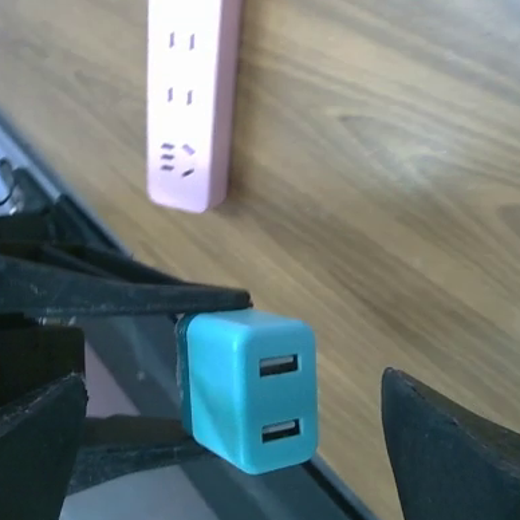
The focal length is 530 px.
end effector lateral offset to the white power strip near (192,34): Left by 24 mm
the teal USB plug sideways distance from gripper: Right by 4 mm
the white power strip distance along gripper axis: 208 mm
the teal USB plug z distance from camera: 141 mm
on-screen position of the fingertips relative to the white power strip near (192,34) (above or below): Below
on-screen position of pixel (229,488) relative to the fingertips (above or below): Below
